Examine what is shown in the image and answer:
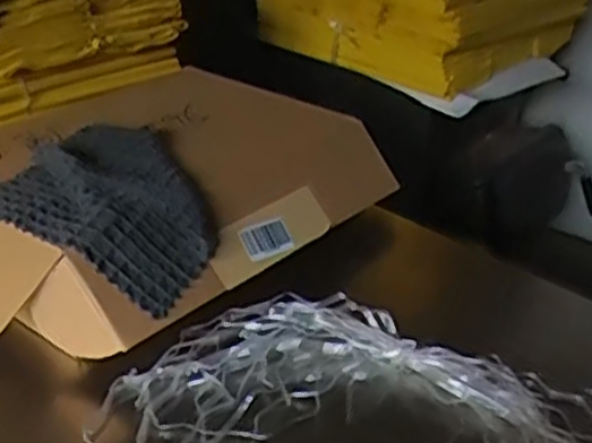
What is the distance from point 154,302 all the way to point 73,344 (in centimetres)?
6.7

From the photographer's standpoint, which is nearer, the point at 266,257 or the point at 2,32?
the point at 266,257

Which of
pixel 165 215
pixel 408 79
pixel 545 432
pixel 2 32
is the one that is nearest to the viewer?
pixel 545 432

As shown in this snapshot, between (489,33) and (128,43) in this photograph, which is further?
(489,33)

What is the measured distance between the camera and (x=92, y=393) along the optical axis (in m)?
0.627

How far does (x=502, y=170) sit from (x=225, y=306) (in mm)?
829

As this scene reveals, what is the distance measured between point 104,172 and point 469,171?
615 millimetres

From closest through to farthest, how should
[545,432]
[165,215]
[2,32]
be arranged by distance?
[545,432]
[165,215]
[2,32]

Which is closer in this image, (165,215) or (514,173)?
(165,215)

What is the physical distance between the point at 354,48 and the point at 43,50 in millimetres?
472

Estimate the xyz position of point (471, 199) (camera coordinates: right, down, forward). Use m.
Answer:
(0.262, -0.033, 1.181)

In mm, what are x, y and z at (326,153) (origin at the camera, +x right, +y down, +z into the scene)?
(32, -71, 822)

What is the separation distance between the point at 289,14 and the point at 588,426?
827 mm

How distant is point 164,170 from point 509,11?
1.867 feet

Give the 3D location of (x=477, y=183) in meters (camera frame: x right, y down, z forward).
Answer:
(0.263, -0.055, 1.149)

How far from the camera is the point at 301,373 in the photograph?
2.034ft

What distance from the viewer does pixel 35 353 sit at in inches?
25.67

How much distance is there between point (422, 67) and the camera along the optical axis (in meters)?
1.053

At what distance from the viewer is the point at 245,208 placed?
0.881 meters

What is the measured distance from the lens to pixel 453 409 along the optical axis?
1.960 ft

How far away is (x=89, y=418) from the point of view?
0.610 meters

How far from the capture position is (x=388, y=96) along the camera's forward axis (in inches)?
42.12

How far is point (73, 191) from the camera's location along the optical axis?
0.647m
